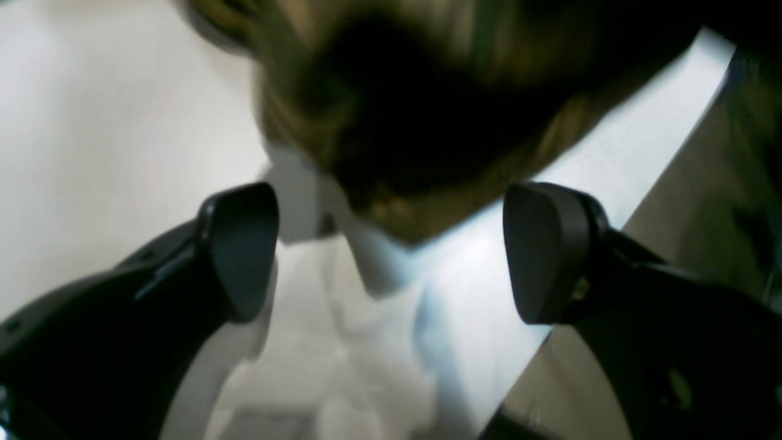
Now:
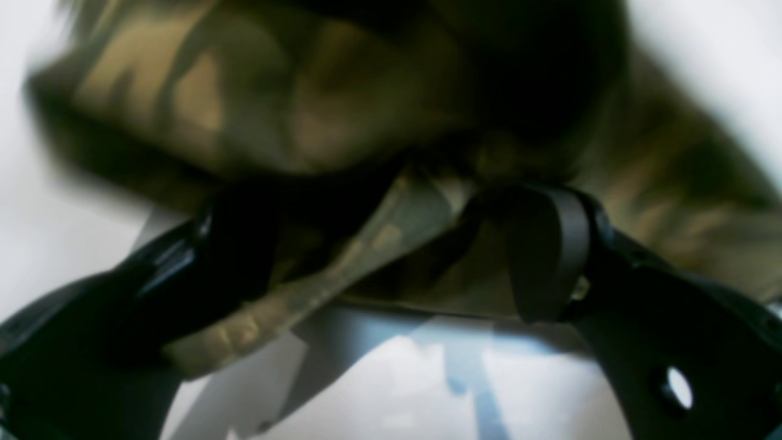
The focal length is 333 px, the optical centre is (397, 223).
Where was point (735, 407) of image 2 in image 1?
on the gripper
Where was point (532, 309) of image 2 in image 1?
on the gripper
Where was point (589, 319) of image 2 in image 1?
on the gripper
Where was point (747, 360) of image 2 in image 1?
on the gripper
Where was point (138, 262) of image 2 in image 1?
on the gripper
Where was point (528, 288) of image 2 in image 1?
on the gripper
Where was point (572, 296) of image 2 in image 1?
on the gripper
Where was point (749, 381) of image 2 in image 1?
on the gripper
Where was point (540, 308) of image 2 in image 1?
on the gripper
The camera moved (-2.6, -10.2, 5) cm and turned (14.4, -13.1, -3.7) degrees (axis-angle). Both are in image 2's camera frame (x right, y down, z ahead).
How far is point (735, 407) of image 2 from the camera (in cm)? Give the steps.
In image 1: it moves with the camera, so can't triangulate
Depth: about 4.6 cm
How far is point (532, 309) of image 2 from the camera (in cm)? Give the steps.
In image 1: it moves with the camera, so can't triangulate
Depth: about 7.6 cm
